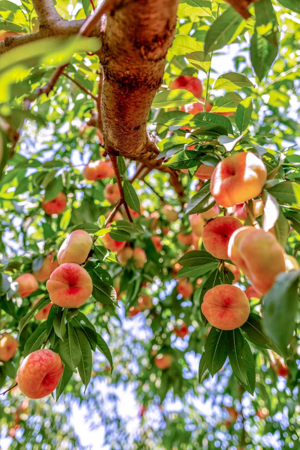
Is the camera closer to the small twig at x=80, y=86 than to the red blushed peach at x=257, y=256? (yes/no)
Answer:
No
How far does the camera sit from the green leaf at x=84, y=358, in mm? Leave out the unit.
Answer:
701
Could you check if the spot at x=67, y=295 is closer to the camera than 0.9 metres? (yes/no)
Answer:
Yes
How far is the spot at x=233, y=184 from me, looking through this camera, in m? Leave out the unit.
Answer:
0.532
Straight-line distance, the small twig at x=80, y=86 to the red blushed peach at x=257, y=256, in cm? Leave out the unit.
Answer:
72.2
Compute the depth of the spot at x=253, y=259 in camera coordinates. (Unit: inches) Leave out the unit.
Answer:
17.9
